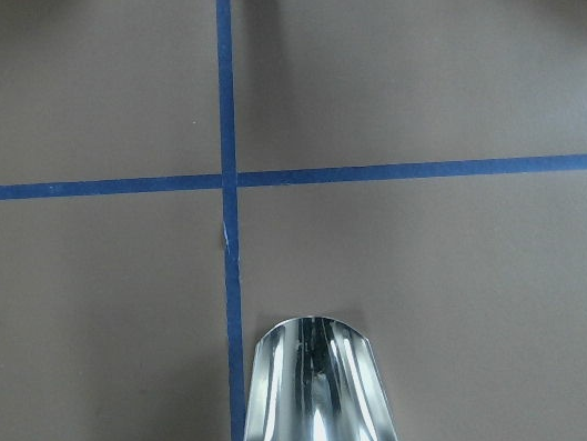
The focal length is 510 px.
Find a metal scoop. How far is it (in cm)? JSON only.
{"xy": [317, 409], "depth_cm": 31.4}
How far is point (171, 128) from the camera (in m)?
0.355
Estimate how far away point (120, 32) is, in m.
0.362
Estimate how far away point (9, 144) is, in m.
0.359
